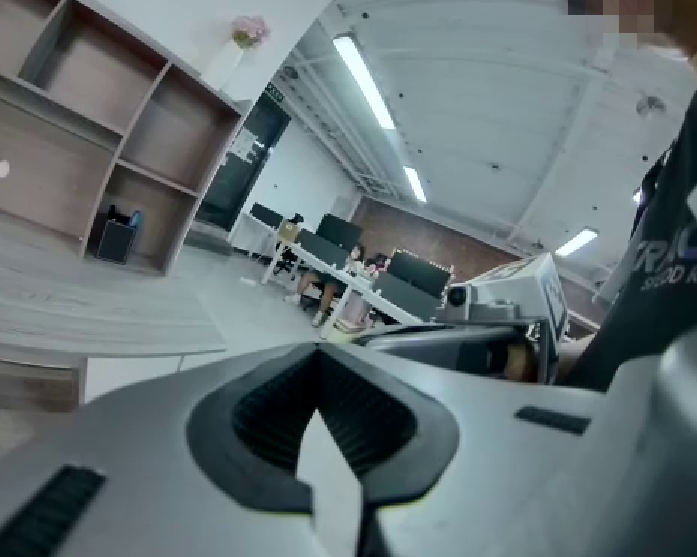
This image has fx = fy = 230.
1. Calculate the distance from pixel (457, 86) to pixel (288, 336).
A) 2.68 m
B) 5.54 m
A)
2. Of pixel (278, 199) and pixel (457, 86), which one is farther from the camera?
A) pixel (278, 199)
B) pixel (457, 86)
A)
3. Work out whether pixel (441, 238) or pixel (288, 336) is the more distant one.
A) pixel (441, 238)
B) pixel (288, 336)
A)
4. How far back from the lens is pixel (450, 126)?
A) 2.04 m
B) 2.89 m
A)
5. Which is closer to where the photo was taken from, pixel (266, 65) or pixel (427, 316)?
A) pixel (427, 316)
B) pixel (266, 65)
B)
